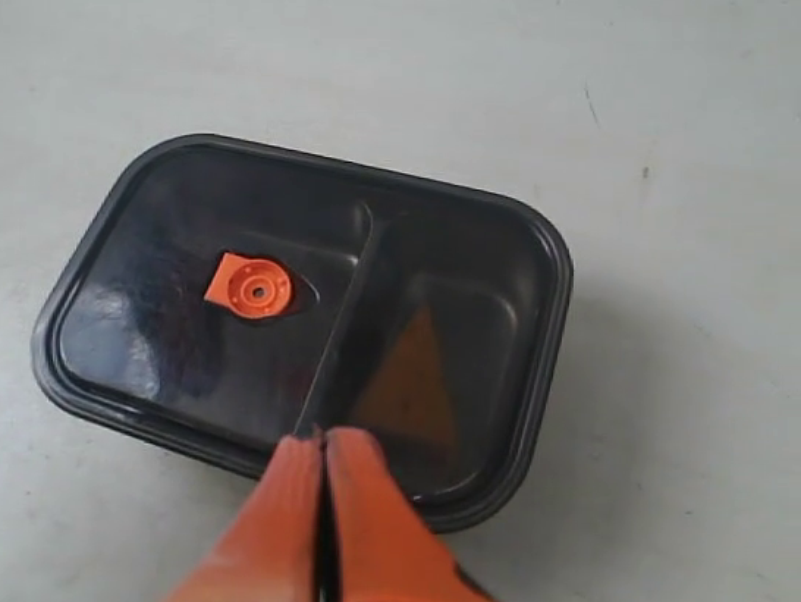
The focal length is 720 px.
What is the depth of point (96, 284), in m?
0.34
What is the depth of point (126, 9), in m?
0.53
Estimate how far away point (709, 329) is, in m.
0.36
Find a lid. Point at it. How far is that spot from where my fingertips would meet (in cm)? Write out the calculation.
Where the fingertips would meet: at (325, 485), depth ≈ 12.0 cm
Lid: at (251, 294), depth ≈ 32.2 cm
Ahead = object depth - fingertip depth = 32.2 - 12.0 = 20.2 cm
Right of the fingertips ≈ -3.4 cm
Down from the fingertips ≈ -3.2 cm
Distance = sqrt(ahead^2 + right^2 + down^2) = sqrt(20.2^2 + (-3.4)^2 + (-3.2)^2) = 20.7 cm
